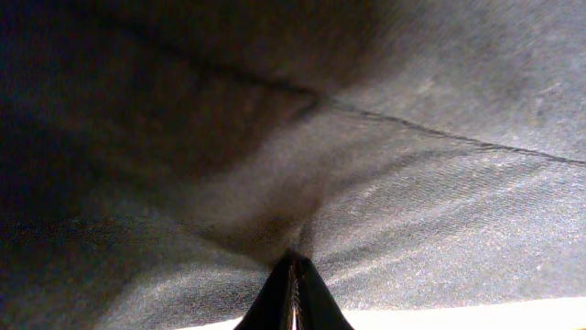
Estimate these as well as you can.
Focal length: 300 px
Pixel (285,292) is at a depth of 7 cm.
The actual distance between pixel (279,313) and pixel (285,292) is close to 1 cm.
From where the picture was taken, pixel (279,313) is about 6 cm away.
